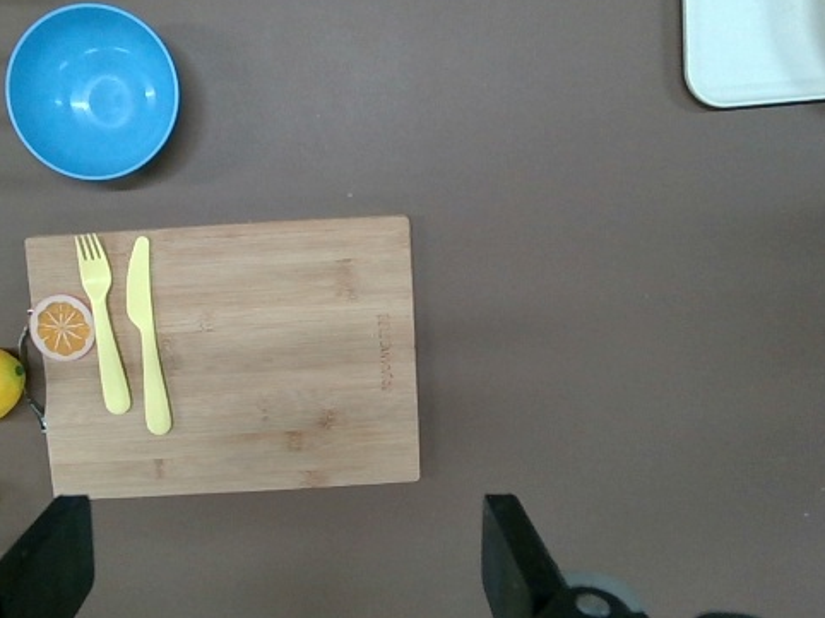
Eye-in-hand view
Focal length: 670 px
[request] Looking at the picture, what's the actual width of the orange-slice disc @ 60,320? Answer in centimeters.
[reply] 5.5 cm
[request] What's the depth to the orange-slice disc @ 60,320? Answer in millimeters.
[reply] 568 mm
